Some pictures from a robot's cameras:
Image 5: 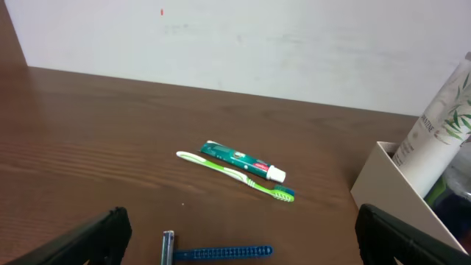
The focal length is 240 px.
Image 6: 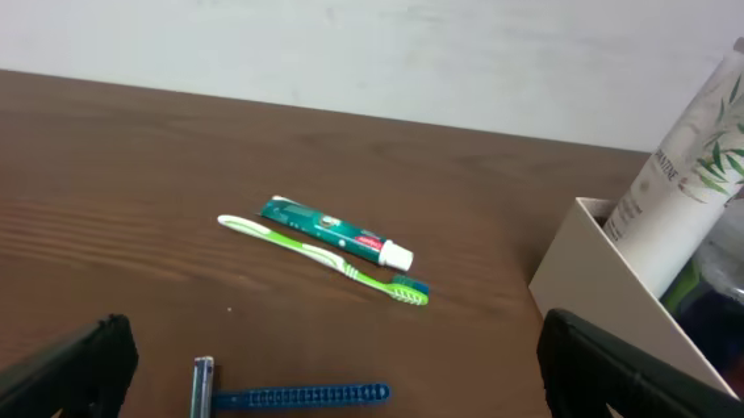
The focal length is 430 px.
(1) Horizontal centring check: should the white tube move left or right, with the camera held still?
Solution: left
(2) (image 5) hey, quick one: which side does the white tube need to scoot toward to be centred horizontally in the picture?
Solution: left
